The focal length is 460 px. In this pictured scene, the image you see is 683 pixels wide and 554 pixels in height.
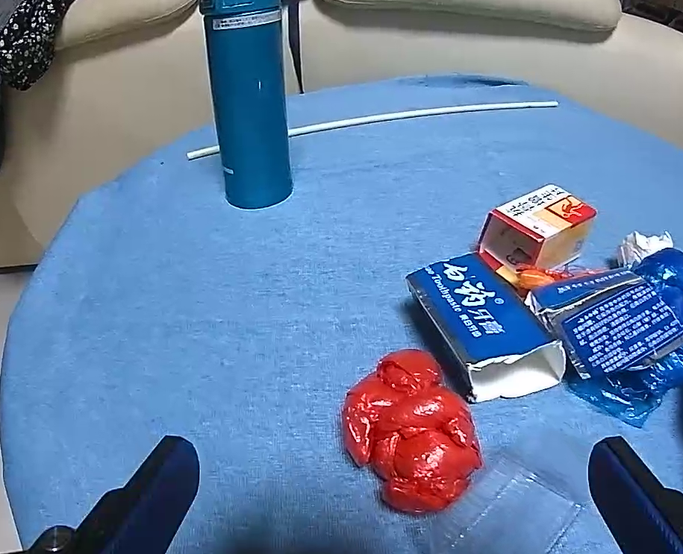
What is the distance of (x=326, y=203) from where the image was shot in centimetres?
41.1

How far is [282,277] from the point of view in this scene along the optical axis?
329 millimetres

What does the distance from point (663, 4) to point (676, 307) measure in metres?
4.172

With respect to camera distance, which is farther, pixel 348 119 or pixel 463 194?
pixel 348 119

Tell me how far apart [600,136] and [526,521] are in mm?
604

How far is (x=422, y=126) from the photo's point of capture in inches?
22.54

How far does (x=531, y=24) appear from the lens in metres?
0.660

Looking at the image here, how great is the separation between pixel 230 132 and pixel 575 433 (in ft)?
1.099

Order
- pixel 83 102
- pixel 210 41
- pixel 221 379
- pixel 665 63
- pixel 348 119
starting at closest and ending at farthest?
pixel 221 379, pixel 210 41, pixel 348 119, pixel 665 63, pixel 83 102

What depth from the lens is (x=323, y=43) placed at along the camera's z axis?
710 mm

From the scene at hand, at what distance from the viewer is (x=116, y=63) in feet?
2.376

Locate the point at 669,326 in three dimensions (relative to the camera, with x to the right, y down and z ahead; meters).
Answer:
(0.177, 0.025, 0.201)

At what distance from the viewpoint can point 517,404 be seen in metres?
0.238

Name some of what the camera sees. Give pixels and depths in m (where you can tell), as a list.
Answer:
- blue toothpaste box (482, 323): 0.235 m
- teal flask (247, 81): 0.333 m
- blue counter (213, 320): 0.298 m
- white tissue wad (643, 245)
- clear plastic tray (504, 521)
- red crumpled bag (411, 439): 0.185 m

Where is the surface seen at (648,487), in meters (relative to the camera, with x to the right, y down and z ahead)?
(0.063, 0.043, 0.072)

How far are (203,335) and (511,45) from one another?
28.05 inches

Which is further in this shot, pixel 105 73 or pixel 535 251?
pixel 105 73

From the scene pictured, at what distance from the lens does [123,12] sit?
0.629 meters
